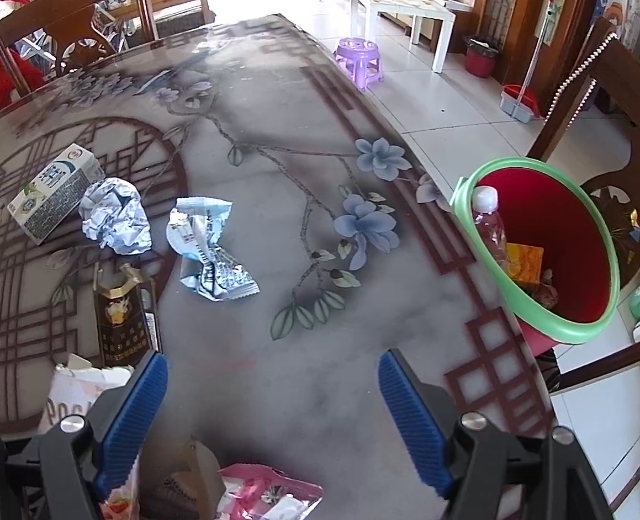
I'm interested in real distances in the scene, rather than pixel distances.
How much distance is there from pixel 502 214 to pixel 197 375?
450mm

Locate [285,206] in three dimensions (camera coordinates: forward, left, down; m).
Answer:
(0.300, 0.031, -0.048)

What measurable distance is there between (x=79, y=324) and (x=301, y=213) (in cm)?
21.8

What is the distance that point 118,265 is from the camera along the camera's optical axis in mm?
261

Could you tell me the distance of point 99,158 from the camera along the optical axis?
33.3 centimetres

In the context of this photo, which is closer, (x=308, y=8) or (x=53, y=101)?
(x=53, y=101)

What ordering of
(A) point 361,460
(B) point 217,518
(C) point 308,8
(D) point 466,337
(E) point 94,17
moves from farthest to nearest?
(C) point 308,8, (E) point 94,17, (D) point 466,337, (A) point 361,460, (B) point 217,518

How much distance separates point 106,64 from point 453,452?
73.4 cm

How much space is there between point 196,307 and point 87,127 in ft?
1.127

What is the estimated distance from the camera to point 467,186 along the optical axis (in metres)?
0.360

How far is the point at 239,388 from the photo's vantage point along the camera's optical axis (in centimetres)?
21.7

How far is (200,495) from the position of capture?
17.6 cm

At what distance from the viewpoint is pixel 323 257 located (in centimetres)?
27.4

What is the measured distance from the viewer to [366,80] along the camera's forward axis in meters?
1.712

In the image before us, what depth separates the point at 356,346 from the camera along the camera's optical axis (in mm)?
237

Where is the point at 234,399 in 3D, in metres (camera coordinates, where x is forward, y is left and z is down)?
(0.214, 0.057, 0.096)

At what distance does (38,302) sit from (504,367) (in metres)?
0.410

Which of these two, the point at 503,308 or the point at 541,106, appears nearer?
the point at 503,308

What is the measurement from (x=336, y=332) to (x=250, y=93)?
32.4 centimetres

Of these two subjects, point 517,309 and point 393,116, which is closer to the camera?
point 517,309

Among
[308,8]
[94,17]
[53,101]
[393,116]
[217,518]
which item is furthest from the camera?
[308,8]

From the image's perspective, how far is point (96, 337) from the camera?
0.226 metres

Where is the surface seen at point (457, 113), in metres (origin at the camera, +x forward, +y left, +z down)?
(1.655, -0.783, -0.798)
